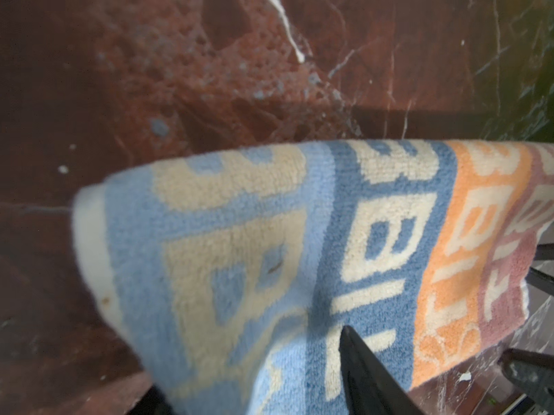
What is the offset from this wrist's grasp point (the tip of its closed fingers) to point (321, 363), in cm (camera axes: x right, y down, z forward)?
(2.1, 1.2, 0.7)

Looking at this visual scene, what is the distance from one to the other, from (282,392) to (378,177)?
0.287 ft

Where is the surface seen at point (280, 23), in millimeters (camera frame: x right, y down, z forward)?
(1, -56, 75)

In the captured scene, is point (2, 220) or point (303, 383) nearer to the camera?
point (2, 220)

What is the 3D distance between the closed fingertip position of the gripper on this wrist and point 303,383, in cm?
2.3

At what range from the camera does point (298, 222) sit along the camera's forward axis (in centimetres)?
7.4

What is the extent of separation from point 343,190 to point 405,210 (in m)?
0.033

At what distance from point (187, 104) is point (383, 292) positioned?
0.107 m

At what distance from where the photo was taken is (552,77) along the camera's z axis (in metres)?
0.151

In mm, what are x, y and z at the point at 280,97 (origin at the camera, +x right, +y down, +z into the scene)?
(1, -36, 82)

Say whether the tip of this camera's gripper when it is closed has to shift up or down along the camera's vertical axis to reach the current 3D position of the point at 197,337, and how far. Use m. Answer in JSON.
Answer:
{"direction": "up", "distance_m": 0.018}

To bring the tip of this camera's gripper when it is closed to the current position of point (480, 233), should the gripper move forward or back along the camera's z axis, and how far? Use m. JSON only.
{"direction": "forward", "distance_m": 0.031}

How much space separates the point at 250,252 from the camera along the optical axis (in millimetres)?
67

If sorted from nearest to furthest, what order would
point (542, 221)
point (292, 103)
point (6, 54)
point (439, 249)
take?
point (6, 54) → point (292, 103) → point (439, 249) → point (542, 221)

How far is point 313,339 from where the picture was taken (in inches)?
3.82

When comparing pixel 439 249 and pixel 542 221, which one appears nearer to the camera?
pixel 439 249

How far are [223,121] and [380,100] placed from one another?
0.224 feet

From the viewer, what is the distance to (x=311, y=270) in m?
0.085

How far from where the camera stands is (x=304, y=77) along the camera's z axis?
0.275 ft

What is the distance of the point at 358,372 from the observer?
73 mm

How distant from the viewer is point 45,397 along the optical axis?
77 mm

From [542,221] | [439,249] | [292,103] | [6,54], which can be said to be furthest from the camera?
[542,221]

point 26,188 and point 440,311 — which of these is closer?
point 26,188

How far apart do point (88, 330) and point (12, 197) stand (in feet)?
0.146

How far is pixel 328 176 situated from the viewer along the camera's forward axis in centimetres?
7.4

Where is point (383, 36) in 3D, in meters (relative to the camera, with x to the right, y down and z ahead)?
(0.042, -0.063, 0.092)

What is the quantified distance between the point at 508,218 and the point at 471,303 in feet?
0.172
